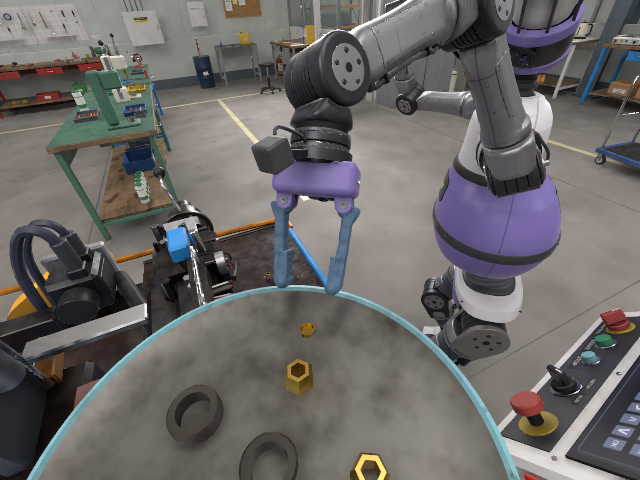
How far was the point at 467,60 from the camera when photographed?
1.649 feet

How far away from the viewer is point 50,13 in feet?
20.19

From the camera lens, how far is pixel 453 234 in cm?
90.6

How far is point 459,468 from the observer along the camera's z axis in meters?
0.25

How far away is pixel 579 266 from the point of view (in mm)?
2084

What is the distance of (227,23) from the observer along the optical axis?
294.10 inches

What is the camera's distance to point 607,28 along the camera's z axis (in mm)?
4658

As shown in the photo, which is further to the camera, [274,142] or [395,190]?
[395,190]

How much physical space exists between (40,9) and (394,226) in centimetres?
835.3

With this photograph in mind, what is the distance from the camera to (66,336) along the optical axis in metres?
0.50

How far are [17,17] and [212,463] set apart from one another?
9344 millimetres

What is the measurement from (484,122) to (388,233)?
6.368 feet

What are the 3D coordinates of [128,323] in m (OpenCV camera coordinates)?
(-0.319, 0.139, 0.511)

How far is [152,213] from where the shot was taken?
2.64 metres

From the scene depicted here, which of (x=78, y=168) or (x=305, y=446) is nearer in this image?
(x=305, y=446)

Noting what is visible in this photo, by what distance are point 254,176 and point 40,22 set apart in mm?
6667

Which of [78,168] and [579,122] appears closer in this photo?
[78,168]

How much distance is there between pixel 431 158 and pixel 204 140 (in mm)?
3151

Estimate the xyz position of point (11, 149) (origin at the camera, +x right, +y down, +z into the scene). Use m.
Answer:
(-4.613, -1.353, 4.596)

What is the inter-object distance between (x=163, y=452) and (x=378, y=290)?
1816mm

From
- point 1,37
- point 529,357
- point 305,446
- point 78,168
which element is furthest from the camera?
point 1,37

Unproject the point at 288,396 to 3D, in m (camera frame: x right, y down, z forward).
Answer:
(-0.031, 0.155, 0.303)

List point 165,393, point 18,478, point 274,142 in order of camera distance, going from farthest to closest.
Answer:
point 18,478
point 165,393
point 274,142
